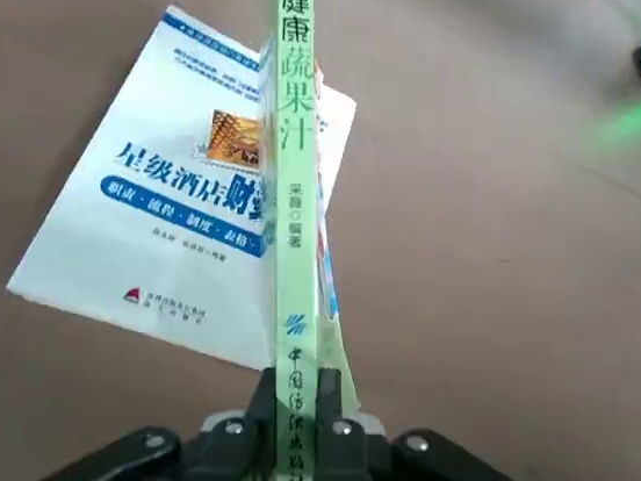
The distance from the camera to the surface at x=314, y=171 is 15 cm.
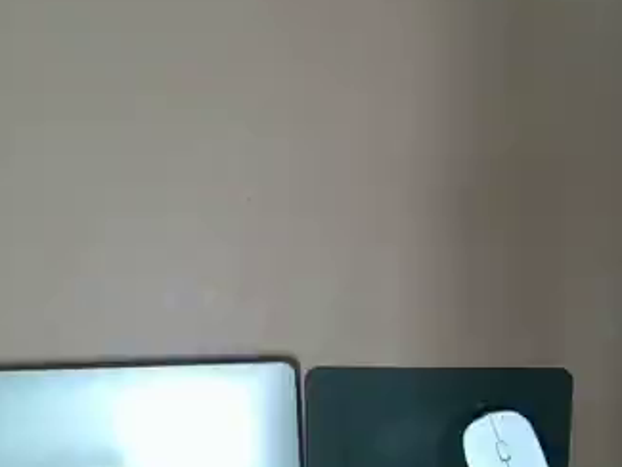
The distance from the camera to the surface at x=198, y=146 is 56 cm.
